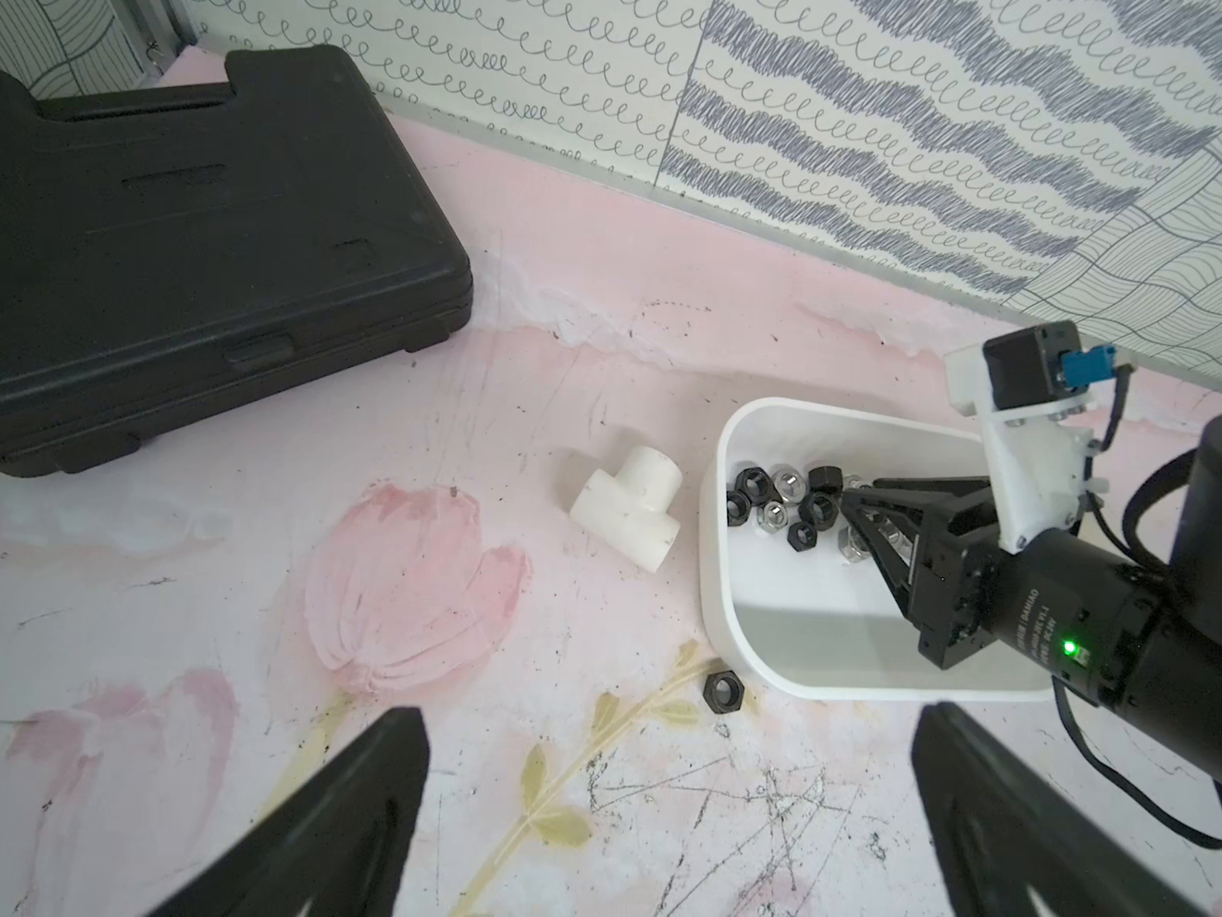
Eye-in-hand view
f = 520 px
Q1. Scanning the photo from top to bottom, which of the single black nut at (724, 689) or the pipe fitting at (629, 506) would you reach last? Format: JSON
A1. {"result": "the single black nut"}

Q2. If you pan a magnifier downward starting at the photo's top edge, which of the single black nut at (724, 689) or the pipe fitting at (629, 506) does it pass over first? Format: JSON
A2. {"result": "the pipe fitting"}

